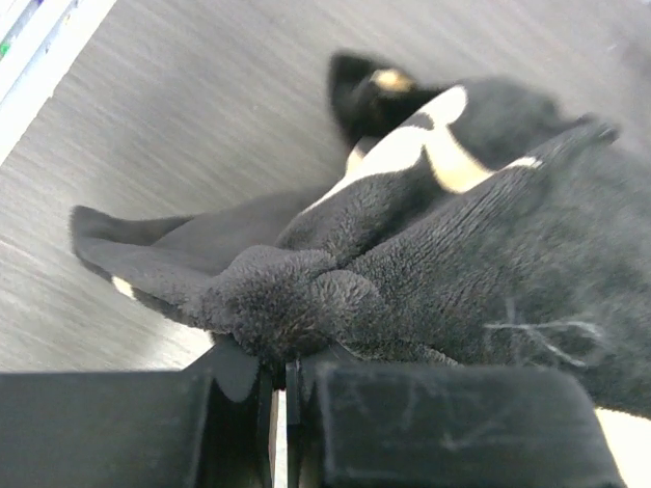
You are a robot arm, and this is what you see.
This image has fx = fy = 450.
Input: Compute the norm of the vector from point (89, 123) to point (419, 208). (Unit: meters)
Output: 0.284
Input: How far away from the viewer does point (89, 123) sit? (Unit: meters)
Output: 0.354
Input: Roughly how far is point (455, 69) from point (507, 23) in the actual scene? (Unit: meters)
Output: 0.080
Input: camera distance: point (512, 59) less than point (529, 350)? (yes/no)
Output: no
